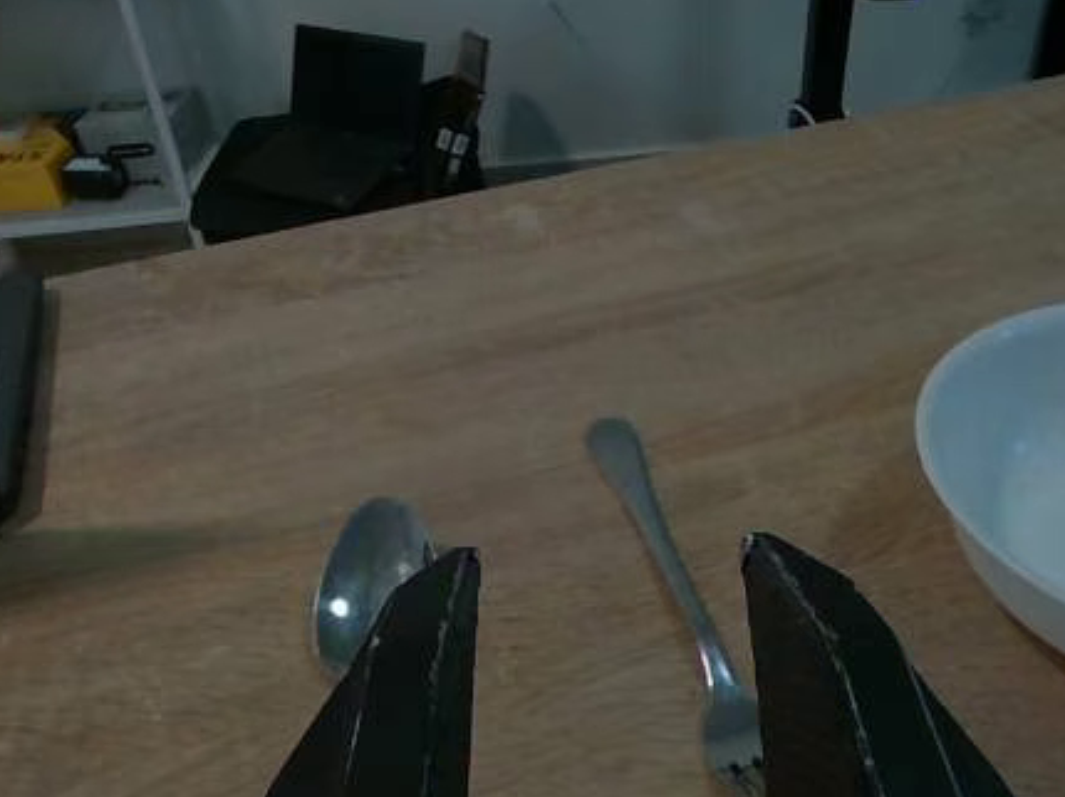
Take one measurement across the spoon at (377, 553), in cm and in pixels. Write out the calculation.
Real size: about 4.8 cm
Opposite edges: (314, 634), (413, 509)
Apparent size = sqrt((413 - 314)^2 + (634 - 509)^2) = 159 px
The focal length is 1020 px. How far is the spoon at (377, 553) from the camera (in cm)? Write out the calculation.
Depth = focal length * real size / apparent size = 1020 * 4.8 / 159 = 30.8 cm
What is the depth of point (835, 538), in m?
0.32
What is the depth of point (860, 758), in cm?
7.3
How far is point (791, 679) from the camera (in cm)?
9.0
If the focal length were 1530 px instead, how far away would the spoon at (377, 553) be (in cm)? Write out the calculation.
Depth = focal length * real size / apparent size = 1530 * 4.8 / 159 = 46.2 cm
